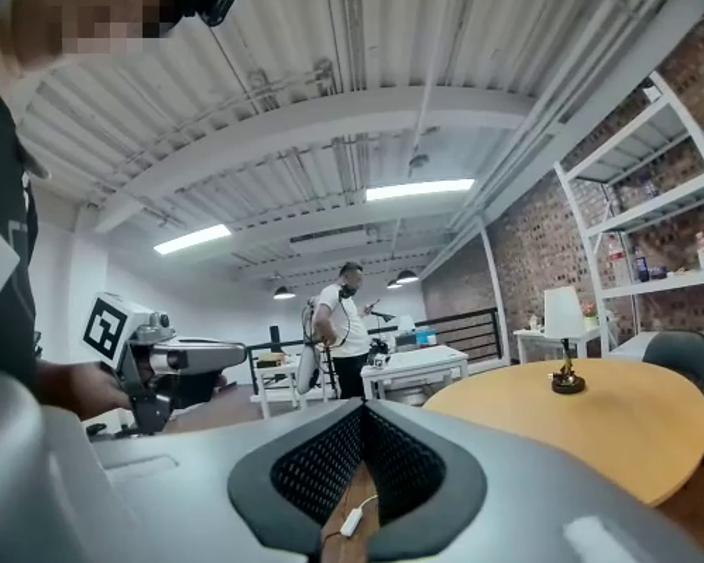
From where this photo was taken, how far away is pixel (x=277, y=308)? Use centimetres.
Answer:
600.2 centimetres
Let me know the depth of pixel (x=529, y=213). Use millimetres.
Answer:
2175 millimetres
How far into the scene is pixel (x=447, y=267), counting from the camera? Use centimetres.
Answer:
516.5 centimetres
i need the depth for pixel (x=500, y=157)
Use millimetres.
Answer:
1879 millimetres
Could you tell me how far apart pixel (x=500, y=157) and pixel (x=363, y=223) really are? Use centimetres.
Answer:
215.2 centimetres
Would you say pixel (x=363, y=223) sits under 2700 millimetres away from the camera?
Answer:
nope
